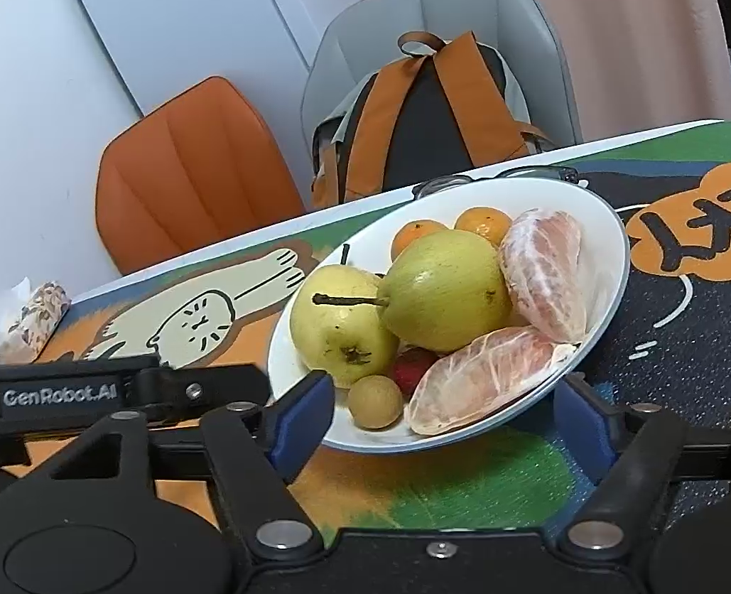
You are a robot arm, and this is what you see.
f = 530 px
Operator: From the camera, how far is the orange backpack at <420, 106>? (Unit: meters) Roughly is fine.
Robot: About 0.69 meters.
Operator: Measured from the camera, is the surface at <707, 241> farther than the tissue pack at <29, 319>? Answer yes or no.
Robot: No.
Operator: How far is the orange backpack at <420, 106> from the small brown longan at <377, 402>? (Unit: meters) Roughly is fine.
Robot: About 0.55 meters.
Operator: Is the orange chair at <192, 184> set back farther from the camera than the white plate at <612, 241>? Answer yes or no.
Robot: Yes.
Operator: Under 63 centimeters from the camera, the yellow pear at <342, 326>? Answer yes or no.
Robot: Yes.
